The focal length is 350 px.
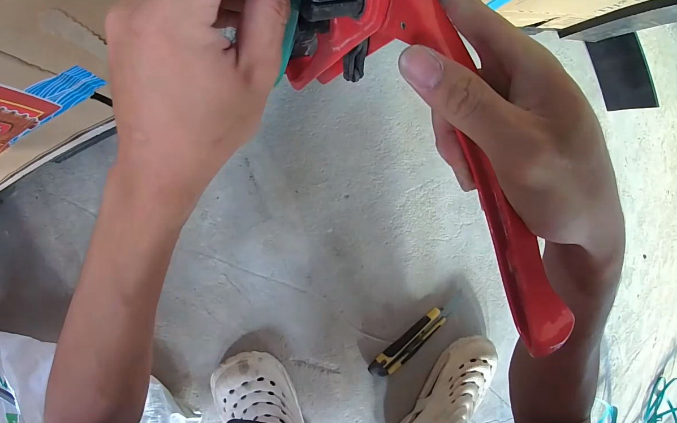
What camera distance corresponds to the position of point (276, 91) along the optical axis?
1.491 ft

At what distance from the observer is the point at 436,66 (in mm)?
130

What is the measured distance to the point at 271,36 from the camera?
138 mm

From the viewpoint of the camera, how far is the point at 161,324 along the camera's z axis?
0.431m

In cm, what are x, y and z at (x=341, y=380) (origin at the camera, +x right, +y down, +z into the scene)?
(1.2, 26.1, 49.7)

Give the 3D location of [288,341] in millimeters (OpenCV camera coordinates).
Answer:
(-70, 188, 476)

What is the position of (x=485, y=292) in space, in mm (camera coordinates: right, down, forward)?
(254, 126, 542)

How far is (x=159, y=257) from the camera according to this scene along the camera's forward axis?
15.5cm

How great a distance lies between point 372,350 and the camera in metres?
0.503

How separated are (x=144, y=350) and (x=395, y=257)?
37.6 cm

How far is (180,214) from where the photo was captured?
0.498 ft

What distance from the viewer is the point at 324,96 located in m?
0.461

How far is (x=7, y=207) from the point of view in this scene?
0.363 m
